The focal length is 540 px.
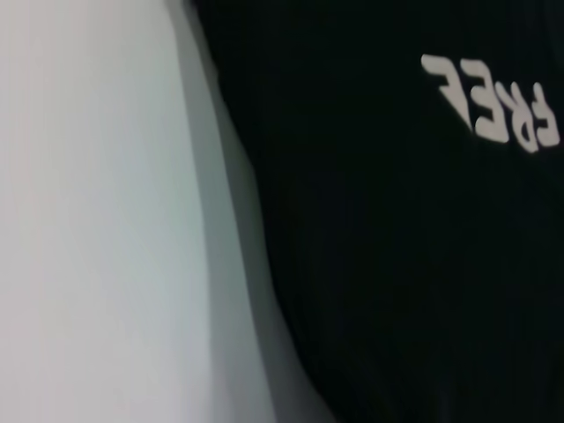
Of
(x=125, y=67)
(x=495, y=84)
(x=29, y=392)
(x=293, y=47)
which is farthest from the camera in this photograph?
(x=495, y=84)

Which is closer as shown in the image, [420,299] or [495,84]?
[420,299]

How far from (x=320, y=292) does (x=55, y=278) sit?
0.095m

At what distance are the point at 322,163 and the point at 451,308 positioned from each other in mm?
93

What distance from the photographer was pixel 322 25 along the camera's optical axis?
0.257 meters

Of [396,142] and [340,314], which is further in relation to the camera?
[396,142]

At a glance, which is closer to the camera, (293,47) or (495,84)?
(293,47)

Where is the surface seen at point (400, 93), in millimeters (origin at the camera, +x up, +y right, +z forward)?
(62, 64, 278)

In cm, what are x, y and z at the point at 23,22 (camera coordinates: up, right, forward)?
(6.1, -8.0, 17.2)

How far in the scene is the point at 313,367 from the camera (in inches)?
7.90

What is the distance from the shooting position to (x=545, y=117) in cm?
38.0

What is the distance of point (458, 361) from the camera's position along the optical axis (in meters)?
0.245

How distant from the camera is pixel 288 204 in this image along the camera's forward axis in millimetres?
210

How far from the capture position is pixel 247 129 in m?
0.214

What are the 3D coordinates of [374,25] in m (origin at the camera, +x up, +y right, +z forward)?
(0.099, 0.051, 0.283)

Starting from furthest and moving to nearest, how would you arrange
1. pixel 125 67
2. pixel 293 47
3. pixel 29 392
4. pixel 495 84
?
pixel 495 84 > pixel 293 47 > pixel 125 67 > pixel 29 392

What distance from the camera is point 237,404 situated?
180 millimetres

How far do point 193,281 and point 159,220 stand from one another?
0.024 metres

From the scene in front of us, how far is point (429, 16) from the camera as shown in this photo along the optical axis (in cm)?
32.1

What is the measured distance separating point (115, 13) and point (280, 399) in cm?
14.9

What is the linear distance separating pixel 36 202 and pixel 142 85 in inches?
2.28

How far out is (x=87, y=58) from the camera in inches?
7.16

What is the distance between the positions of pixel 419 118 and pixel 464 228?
6.2 centimetres
